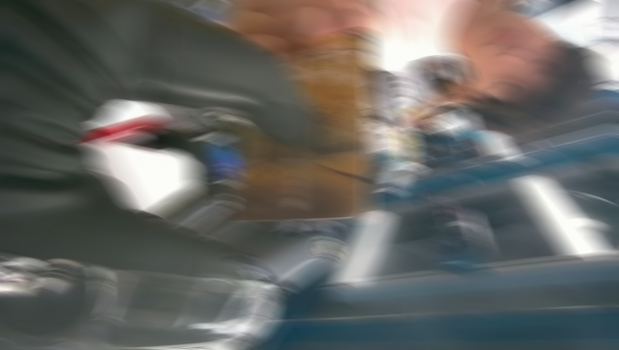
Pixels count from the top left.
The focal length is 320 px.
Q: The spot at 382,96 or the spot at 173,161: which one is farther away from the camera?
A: The spot at 173,161.
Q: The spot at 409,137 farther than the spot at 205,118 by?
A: 2.4 ft.
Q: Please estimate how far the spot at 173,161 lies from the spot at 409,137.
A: 10.1 ft.
